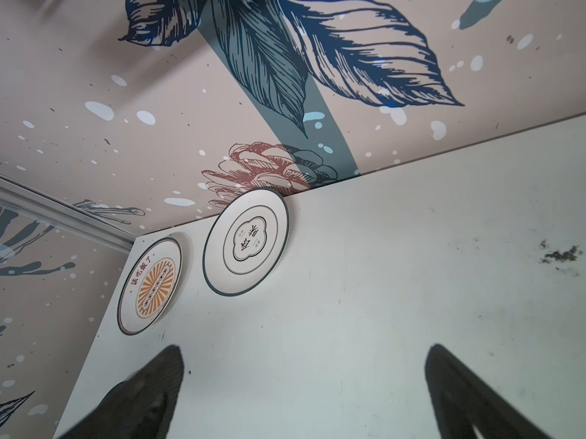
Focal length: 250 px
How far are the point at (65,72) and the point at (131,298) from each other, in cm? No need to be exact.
39cm
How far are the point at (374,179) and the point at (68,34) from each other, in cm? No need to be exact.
39cm
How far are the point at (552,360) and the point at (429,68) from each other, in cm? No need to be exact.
27cm
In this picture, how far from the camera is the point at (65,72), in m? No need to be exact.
0.31m
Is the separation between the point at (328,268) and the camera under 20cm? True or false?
False
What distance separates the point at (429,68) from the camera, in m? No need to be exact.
0.25m
